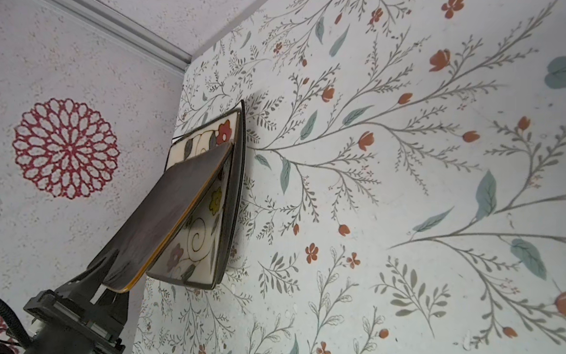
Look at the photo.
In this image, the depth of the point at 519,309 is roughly 7.3 inches.
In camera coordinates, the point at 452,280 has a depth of 8.4 inches.
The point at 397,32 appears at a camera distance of 11.8 inches.
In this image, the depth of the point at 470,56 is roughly 9.8 inches.
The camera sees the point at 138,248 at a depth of 14.0 inches.
